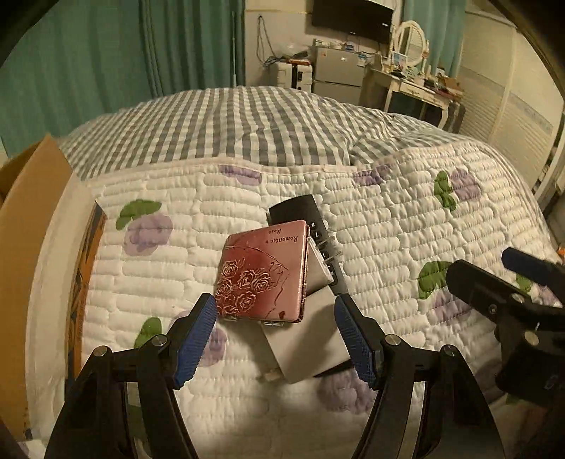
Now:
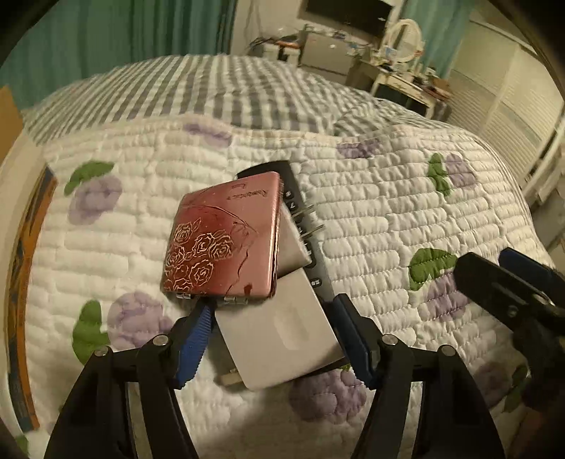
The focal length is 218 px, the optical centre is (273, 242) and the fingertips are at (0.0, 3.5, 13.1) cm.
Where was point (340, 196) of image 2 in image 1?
[357, 222]
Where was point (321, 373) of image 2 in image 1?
[342, 371]
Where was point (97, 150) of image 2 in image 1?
[142, 190]
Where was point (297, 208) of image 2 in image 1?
[321, 236]
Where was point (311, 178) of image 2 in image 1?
[332, 207]
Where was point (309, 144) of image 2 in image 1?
[328, 176]
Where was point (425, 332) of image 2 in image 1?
[433, 335]
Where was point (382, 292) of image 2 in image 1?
[395, 302]
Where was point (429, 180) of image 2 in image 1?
[436, 198]
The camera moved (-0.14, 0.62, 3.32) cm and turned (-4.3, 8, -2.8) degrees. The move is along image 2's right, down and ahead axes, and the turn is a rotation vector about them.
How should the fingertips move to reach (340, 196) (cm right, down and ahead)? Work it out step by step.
Same point in image 1: (357, 222)
Lens distortion: too large to triangulate
Depth ≈ 16.3 cm
Right of the camera ≈ 5.3 cm
Down from the camera ≈ -3.6 cm
Offset = (right, down, depth) − fingertips = (5.3, -3.6, 16.3) − (0.0, 3.5, 13.1) = (5.3, -7.1, 3.2) cm
Between the fingers? no
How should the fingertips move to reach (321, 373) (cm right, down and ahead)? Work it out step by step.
Same point in image 1: (342, 371)
Lens distortion: too large to triangulate
Depth ≈ 11.3 cm
Right of the camera ≈ 2.9 cm
Down from the camera ≈ 8.0 cm
Offset = (right, down, depth) − fingertips = (2.9, 8.0, 11.3) − (0.0, 3.5, 13.1) = (2.9, 4.5, -1.8) cm
Between the fingers? no
